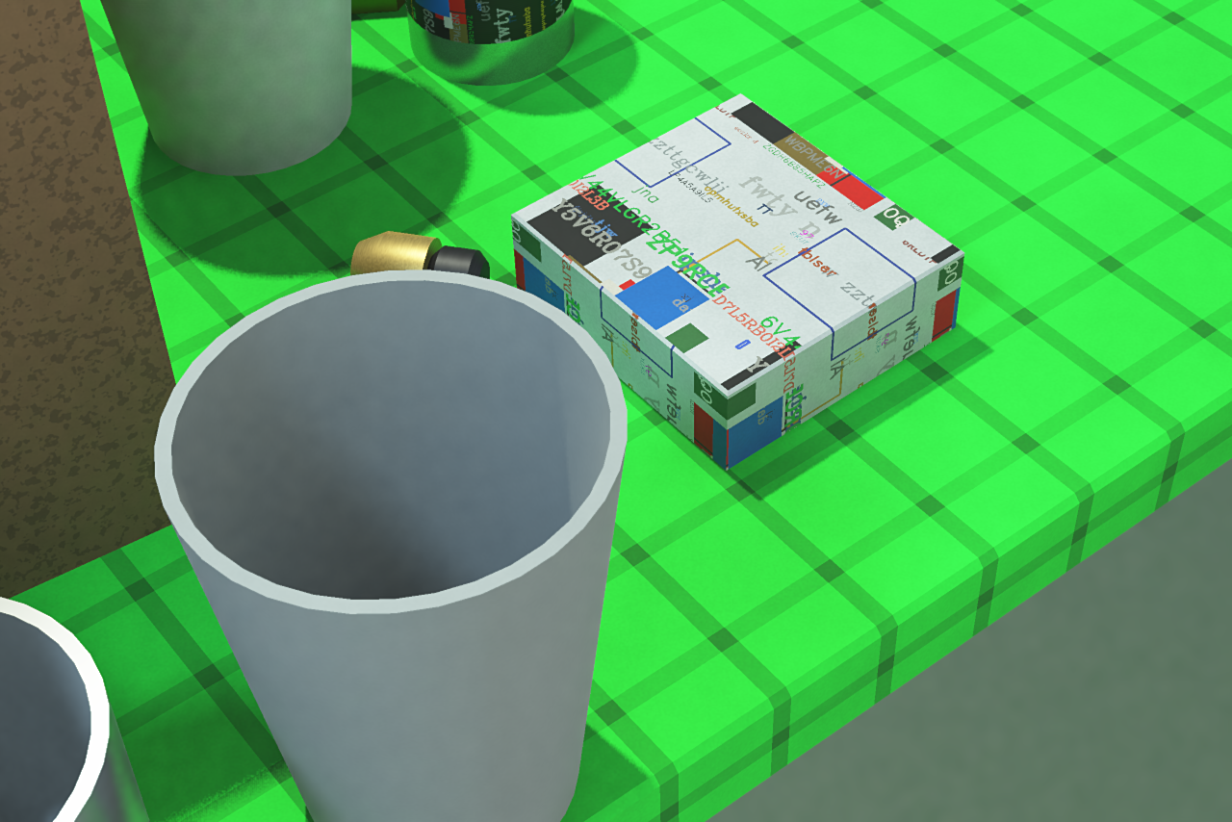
- the cup at 399,499-the box at 738,275 closer to camera: the cup
- nearest to cam (the spot at pixel 107,58|the spot at pixel 1137,555): the spot at pixel 107,58
- the spot at pixel 38,66 to the box at 738,275 dist: 185mm
- the spot at pixel 1207,648 z distance from camera: 1420mm
